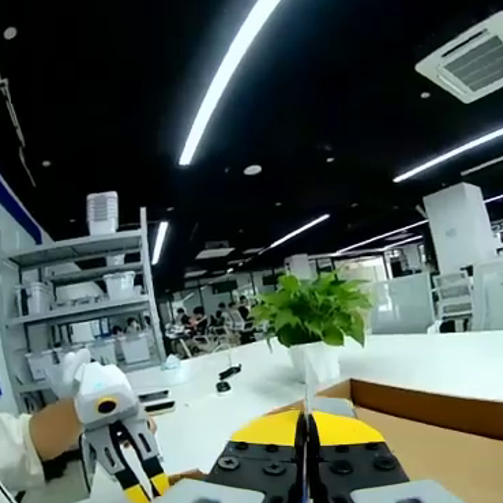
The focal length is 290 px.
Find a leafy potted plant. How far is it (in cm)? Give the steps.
Position in the image: (316, 312)
Edge pixels: (284, 346), (365, 280)
Size in the image = sqrt((365 - 284)^2 + (346 - 280)^2) = 104 px
Physical size ≈ 30.7 cm
Depth = focal length * physical size / size in the image = 290 * 30.7 / 104 = 85.6 cm
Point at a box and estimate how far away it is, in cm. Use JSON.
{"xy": [483, 449], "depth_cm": 19.6}
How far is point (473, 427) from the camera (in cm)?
23.2
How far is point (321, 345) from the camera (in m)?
0.81
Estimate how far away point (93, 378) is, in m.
0.24
